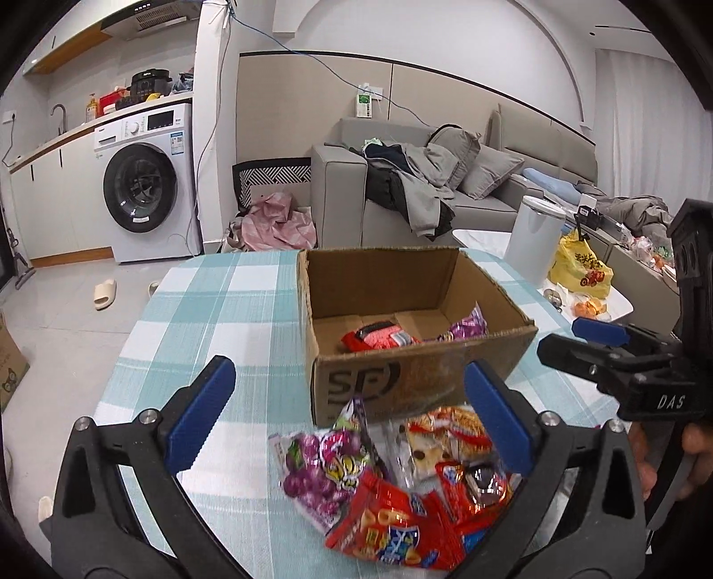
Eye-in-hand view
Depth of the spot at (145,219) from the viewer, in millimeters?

1118 millimeters.

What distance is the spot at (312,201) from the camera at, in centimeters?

155.3 centimeters.

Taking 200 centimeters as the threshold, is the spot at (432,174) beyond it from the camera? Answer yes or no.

No.

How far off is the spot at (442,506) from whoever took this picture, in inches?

5.8 inches.

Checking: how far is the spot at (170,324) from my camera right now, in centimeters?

32.2 centimeters.

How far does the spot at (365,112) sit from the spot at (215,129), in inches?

38.9 inches.

